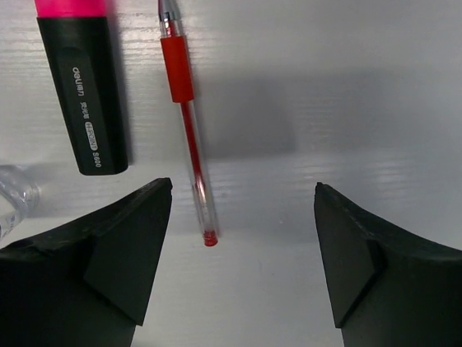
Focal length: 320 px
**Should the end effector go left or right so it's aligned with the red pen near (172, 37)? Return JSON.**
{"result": "left"}

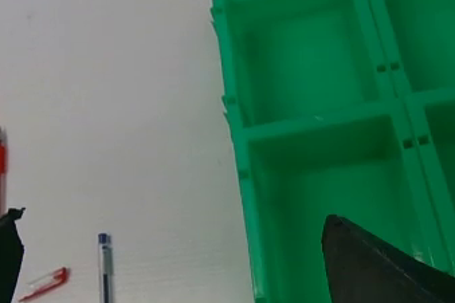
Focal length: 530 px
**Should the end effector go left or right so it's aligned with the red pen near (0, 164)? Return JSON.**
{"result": "left"}

